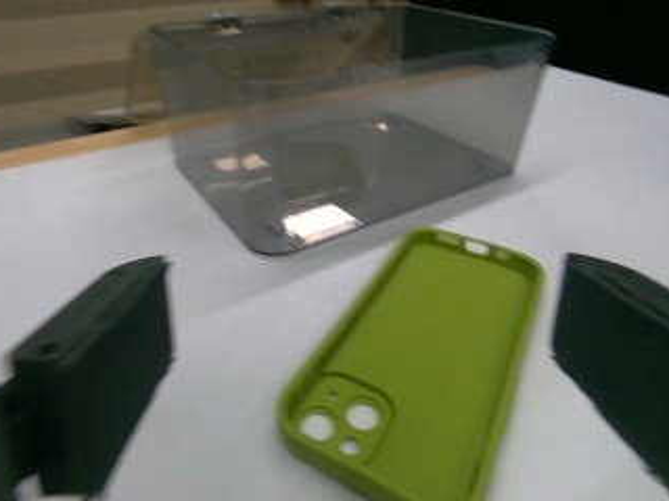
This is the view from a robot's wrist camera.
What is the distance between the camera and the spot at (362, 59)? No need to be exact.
About 42 centimetres from the camera.
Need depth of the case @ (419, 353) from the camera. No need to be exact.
About 20 centimetres.
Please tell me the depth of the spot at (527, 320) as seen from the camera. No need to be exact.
That's 21 centimetres.
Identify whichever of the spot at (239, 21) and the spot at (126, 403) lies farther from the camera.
The spot at (239, 21) lies farther out.
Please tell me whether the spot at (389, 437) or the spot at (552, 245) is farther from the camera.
The spot at (552, 245), it's more distant.
